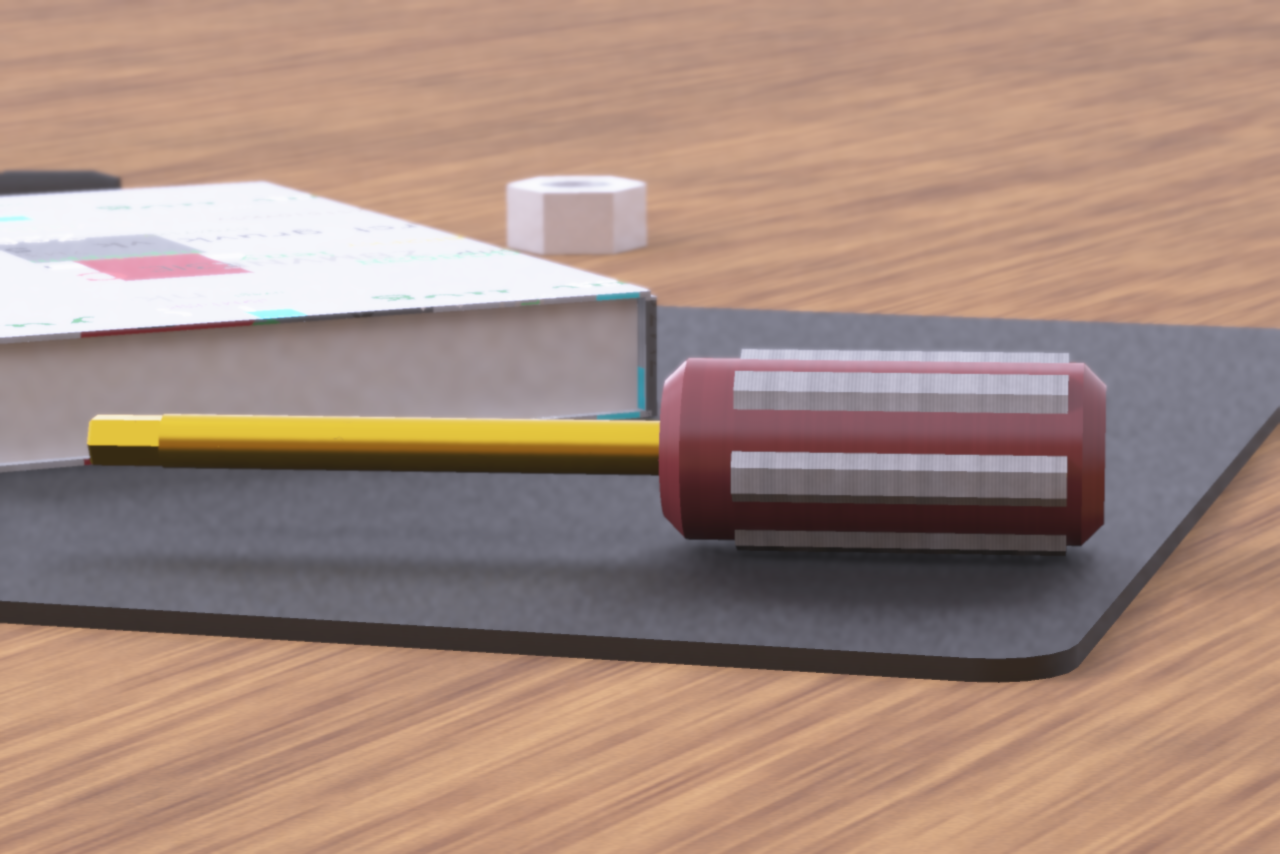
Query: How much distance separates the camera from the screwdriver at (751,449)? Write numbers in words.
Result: twenty-two inches
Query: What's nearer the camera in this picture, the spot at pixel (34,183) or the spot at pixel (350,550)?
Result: the spot at pixel (350,550)
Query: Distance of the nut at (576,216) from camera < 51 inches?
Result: yes
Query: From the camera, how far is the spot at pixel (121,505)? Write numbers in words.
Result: twenty-four inches
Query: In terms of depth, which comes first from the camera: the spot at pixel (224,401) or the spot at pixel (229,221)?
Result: the spot at pixel (224,401)
